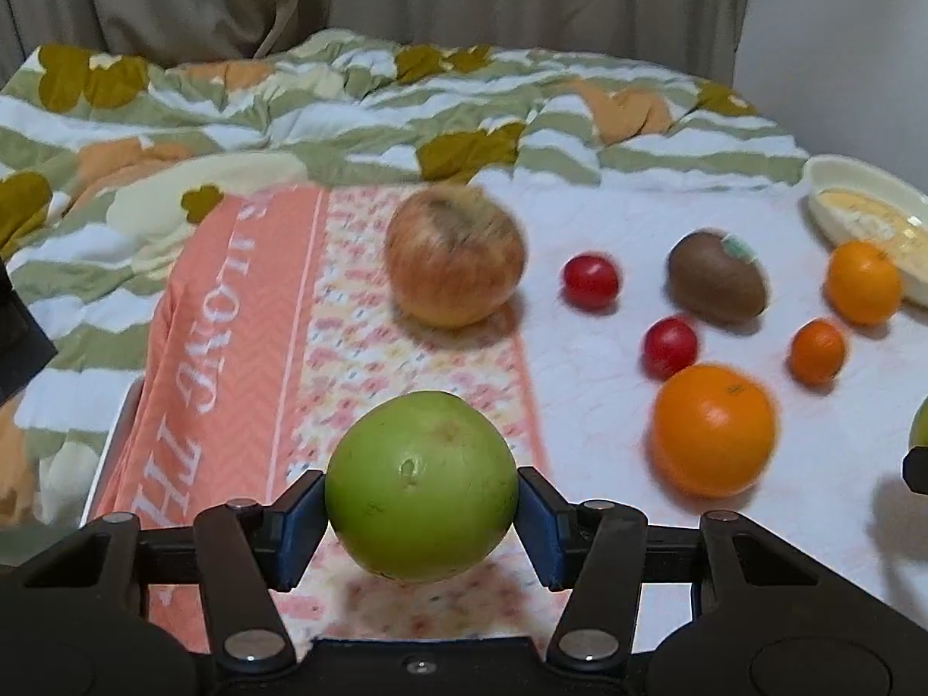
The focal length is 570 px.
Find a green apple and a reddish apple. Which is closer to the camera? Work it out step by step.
Green apple: pixel (421, 487), depth ≈ 12.6 cm
Reddish apple: pixel (455, 255), depth ≈ 25.3 cm
Comparison: 12.6 < 25.3
Closer to the camera: green apple
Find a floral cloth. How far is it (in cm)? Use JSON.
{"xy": [347, 311], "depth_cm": 30.6}
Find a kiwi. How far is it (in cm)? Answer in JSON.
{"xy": [717, 276], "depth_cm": 27.9}
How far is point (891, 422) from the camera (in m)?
0.241
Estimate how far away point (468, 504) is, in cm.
12.7
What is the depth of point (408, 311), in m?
0.284
